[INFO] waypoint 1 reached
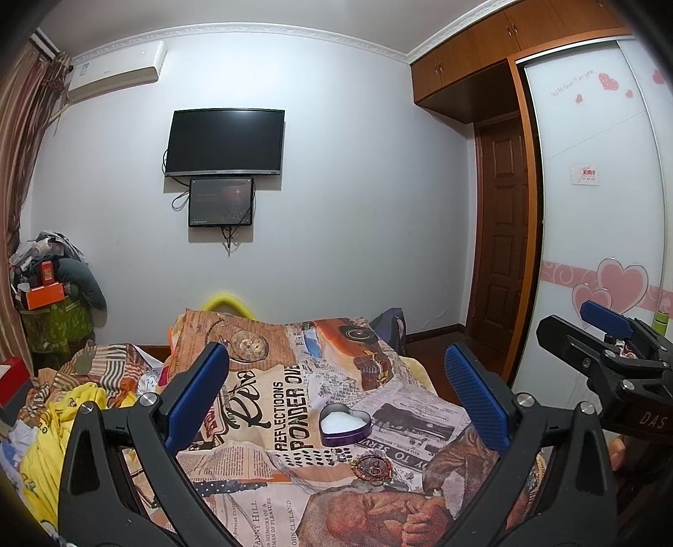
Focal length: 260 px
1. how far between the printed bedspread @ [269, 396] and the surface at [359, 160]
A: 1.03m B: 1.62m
B
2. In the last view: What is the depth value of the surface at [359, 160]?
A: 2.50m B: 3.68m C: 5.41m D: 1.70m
D
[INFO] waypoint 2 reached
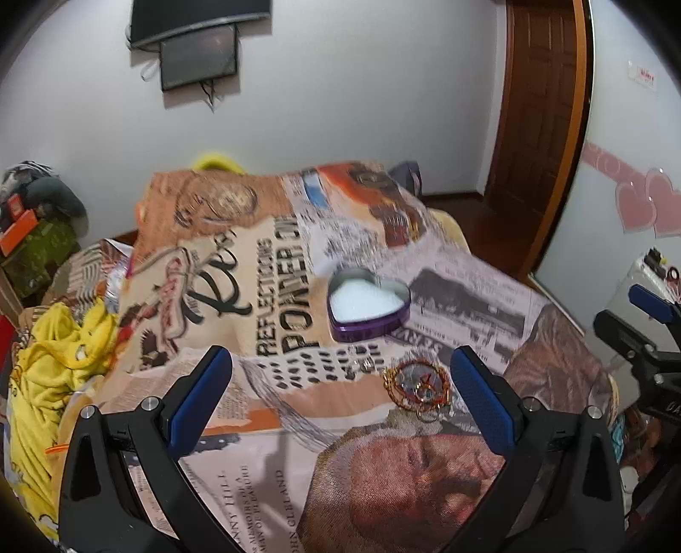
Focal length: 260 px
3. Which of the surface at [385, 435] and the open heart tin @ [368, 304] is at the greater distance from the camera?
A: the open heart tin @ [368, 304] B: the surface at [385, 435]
A
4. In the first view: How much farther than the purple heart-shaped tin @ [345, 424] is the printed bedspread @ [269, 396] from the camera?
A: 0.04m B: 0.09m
B
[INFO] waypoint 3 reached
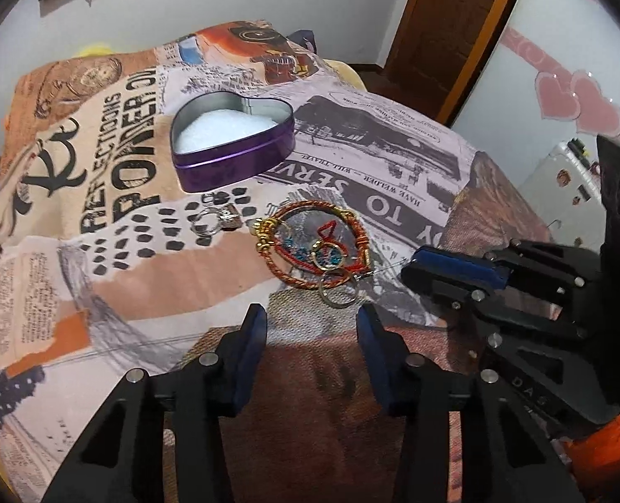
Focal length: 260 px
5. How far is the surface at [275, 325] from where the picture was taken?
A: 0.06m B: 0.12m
B
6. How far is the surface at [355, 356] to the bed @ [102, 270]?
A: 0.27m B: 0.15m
B
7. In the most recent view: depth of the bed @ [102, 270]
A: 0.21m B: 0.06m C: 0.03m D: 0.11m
D
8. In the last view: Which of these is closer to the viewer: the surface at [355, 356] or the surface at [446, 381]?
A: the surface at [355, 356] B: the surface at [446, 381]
B
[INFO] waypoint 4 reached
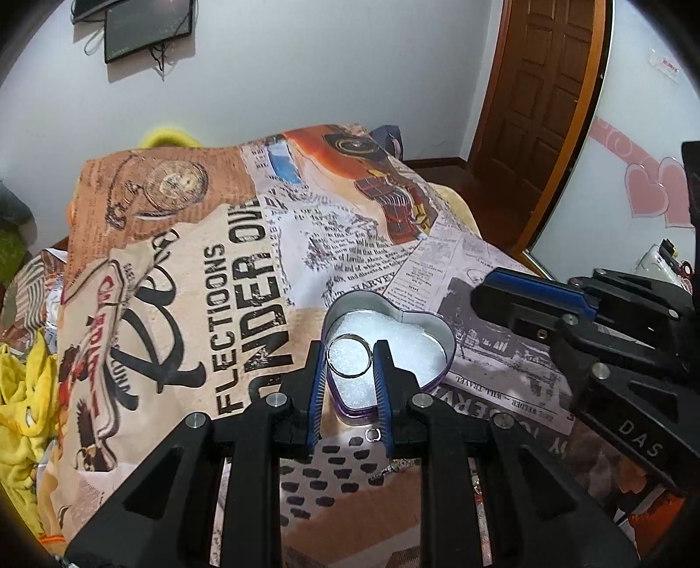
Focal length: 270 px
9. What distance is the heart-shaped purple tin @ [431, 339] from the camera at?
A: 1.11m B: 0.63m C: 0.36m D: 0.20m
D
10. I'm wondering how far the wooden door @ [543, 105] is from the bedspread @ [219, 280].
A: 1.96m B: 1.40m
A
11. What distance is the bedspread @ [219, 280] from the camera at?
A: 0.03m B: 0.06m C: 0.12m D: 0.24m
D
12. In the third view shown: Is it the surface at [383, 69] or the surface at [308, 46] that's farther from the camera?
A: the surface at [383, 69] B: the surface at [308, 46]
A
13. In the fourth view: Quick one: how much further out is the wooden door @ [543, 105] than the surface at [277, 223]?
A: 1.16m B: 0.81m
B
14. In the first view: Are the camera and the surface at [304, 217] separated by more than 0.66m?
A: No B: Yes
B
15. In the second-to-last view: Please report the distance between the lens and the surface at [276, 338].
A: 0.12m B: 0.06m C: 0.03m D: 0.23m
A
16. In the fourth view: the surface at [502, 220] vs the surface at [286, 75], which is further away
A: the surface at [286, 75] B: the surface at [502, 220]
B
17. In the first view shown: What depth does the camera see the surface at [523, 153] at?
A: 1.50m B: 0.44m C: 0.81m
A
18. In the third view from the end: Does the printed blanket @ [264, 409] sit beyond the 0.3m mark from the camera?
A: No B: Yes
A
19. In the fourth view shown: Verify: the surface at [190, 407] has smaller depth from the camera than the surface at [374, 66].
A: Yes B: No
A
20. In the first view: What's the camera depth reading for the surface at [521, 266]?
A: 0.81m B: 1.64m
B
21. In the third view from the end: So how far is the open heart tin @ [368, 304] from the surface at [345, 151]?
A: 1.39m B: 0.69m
A
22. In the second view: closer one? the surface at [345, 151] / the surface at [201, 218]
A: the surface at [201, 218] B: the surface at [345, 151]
A
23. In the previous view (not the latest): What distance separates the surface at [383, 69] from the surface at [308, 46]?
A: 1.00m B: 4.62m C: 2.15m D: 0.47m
A
